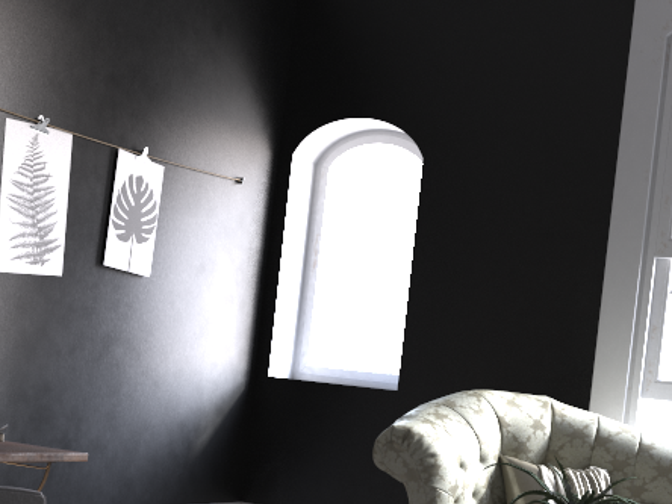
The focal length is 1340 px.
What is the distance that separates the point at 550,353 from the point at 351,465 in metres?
1.31

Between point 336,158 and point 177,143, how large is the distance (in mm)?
1413

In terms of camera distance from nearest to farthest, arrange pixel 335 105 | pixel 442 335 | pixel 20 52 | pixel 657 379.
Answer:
1. pixel 20 52
2. pixel 657 379
3. pixel 442 335
4. pixel 335 105

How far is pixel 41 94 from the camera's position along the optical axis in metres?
6.03

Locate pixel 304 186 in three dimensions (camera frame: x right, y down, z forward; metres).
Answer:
(-0.19, -0.38, 8.14)

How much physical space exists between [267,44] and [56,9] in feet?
6.29

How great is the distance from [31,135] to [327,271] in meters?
2.61

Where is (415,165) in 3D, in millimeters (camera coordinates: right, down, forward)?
(466, -500, 8002)

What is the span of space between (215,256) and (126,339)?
3.03 ft

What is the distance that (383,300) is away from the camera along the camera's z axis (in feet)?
26.1

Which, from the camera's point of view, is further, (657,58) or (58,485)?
(657,58)

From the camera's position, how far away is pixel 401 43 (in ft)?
25.5

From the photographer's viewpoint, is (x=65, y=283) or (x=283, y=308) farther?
(x=283, y=308)

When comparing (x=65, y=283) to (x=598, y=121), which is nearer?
(x=65, y=283)

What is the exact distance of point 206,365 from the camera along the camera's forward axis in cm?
740

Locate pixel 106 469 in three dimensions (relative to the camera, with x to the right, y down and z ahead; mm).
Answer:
(-1141, 1081, 6588)

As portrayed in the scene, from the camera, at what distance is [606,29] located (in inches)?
286

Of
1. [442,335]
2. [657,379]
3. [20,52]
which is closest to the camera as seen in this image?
[20,52]

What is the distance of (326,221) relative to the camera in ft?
26.9

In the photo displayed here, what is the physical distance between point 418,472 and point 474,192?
89.5 inches

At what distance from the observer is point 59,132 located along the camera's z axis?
616cm

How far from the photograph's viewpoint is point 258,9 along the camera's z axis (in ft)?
25.3

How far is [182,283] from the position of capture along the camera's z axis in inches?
281
